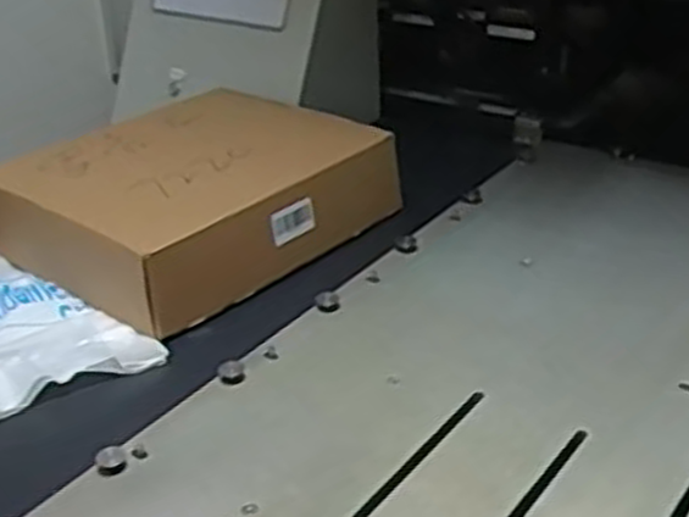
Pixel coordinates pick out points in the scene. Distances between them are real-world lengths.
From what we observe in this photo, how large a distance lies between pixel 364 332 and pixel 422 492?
0.188m

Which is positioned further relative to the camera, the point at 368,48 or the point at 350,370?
the point at 368,48

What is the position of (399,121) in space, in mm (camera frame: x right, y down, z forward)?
(73, -183, 1287)

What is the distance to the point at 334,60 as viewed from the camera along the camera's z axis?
114.6 cm

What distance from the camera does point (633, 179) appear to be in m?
1.039

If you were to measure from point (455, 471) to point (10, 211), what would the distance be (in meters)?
0.489

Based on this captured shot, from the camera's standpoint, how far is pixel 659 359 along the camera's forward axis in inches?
28.54

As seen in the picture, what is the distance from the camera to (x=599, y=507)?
59.9 cm

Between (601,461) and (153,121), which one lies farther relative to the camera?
(153,121)

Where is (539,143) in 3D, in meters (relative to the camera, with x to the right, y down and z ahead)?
(0.229, -0.135, 1.140)

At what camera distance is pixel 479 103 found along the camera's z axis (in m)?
1.267

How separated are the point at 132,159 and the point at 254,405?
319mm

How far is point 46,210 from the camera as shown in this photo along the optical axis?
2.781 feet

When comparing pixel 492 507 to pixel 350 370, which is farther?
pixel 350 370

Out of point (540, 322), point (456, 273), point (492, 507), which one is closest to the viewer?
point (492, 507)

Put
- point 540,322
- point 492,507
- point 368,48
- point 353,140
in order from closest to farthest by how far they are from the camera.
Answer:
1. point 492,507
2. point 540,322
3. point 353,140
4. point 368,48

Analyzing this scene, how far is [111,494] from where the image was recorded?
2.055 feet

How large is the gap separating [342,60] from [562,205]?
1.099 ft

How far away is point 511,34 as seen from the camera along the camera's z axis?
1.218 m

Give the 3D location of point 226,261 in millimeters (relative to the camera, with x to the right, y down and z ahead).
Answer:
(-102, 3, 827)

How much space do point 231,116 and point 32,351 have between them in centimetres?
36.8

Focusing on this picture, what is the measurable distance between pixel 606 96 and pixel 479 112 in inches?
6.46

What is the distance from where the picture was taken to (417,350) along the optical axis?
0.748 m
